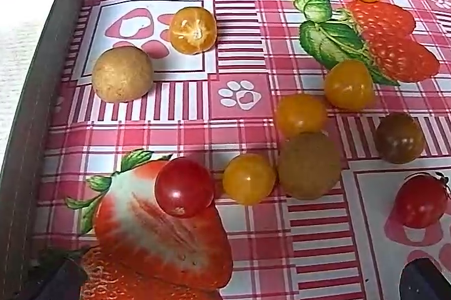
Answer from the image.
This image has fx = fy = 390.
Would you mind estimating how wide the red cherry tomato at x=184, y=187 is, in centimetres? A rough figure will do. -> Roughly 2 cm.
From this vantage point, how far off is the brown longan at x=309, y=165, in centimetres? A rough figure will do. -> The depth is 14 cm.
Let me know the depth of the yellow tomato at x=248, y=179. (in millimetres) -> I'd say 141 mm.
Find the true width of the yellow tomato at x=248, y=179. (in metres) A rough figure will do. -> 0.02 m, roughly.
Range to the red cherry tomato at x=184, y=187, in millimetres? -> It's roughly 137 mm from the lens.
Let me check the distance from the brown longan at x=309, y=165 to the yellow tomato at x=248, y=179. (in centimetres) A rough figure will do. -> Somewhere around 2 cm.
